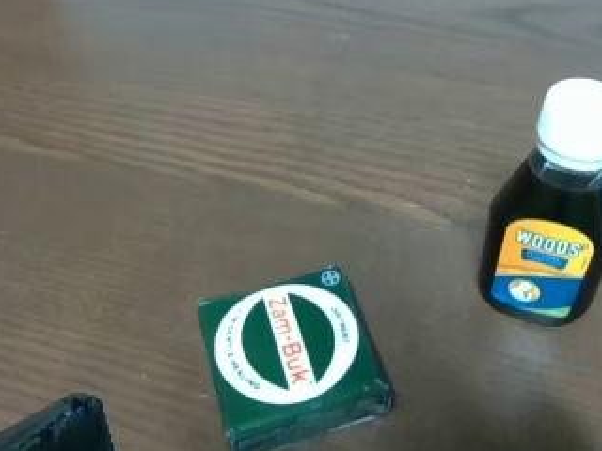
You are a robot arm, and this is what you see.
Say whether the arm needs to shift left or right to align with the dark bottle at (554, 211). Reply in plain English.
Going by the photo, right.
To get my fingers lined up with the white cap at (587, 106), which way and how far do I move sideways? Reply in plain English.
I'd say 7.2 centimeters right.
how far in front of the tool tip is the dark bottle at (554, 211), along the approach
Reply in plain English.
14.1 centimeters in the pointing direction.
Along the approach direction, how far is the white cap at (587, 106) past the fingertips? Reply in plain English.
The white cap at (587, 106): 13.9 centimeters.
